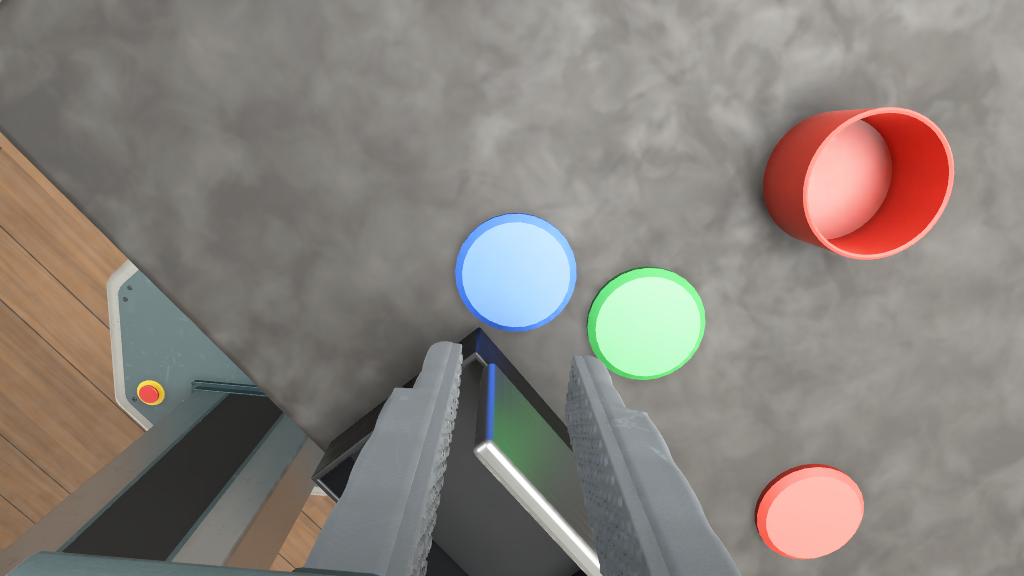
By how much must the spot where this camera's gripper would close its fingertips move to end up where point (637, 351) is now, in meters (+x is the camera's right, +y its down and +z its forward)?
(0.091, 0.013, 0.210)

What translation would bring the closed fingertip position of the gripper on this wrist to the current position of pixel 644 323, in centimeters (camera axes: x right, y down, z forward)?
(9.4, -0.8, 20.5)

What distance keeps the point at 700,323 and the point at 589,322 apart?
0.261 ft

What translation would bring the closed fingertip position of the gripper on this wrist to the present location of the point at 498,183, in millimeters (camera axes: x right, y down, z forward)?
(-10, -105, 187)

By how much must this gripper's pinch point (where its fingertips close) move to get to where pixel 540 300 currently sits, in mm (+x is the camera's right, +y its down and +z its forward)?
(19, -24, 199)

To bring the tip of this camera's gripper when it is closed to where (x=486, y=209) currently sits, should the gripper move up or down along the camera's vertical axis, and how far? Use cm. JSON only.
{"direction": "up", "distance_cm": 8.8}

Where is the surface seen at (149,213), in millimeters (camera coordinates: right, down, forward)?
(-251, -52, 395)

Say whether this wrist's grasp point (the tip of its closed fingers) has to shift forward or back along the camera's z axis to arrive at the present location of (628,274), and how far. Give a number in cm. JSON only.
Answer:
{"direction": "forward", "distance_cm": 19.9}

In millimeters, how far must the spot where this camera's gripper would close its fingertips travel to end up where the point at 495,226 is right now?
200

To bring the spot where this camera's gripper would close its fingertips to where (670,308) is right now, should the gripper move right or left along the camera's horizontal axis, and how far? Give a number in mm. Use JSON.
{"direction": "right", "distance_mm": 112}

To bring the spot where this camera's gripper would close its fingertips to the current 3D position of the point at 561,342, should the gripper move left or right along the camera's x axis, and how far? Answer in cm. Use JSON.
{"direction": "right", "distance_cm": 3.6}

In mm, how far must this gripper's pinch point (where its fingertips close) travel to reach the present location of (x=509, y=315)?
202

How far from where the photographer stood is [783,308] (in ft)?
1.375

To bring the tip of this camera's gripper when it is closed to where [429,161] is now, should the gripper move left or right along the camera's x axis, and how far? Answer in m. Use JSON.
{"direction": "left", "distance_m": 0.057}

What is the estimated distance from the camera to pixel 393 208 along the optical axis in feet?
1.300

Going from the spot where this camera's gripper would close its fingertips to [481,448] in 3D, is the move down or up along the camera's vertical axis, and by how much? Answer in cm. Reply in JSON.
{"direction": "down", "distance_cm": 4.3}

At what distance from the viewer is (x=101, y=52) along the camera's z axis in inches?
14.48

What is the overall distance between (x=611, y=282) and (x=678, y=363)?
0.260 ft

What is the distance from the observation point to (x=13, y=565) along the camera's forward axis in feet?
1.942

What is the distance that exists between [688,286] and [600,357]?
0.266ft
